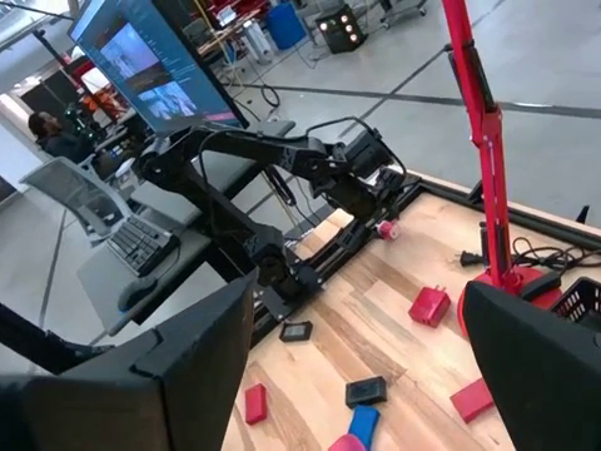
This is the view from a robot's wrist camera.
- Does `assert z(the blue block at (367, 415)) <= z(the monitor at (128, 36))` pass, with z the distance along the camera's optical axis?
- yes
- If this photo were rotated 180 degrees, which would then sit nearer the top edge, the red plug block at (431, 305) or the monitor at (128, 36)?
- the red plug block
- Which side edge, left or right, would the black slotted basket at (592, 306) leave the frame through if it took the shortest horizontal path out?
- right
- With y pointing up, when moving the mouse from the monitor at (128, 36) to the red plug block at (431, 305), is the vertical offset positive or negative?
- negative
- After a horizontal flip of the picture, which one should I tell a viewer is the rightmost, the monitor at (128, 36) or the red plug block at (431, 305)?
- the monitor
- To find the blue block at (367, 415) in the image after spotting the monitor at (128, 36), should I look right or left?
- right
